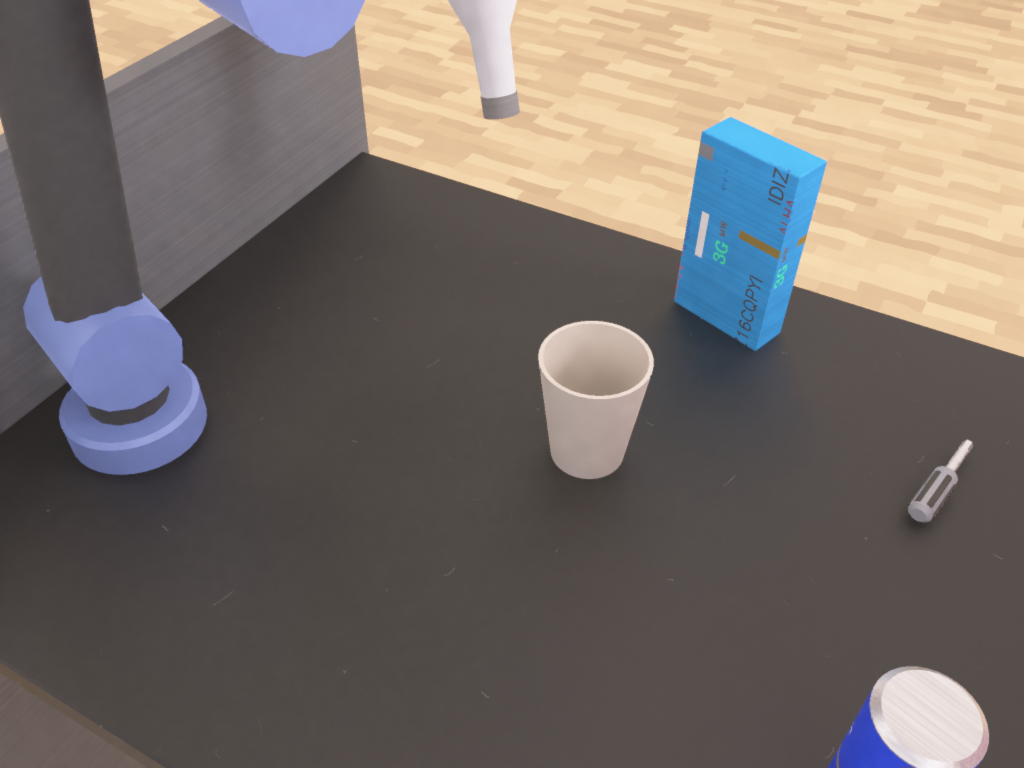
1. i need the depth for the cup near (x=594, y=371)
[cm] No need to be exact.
roughly 71 centimeters
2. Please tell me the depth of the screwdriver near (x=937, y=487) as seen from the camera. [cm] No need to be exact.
roughly 68 centimeters
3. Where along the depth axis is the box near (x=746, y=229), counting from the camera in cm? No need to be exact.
roughly 75 centimeters
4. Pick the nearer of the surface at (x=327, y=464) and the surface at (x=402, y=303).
the surface at (x=327, y=464)
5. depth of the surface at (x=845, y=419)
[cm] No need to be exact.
roughly 75 centimeters
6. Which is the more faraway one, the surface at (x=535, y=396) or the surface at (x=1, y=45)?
the surface at (x=535, y=396)
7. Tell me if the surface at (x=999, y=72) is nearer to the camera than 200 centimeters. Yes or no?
no
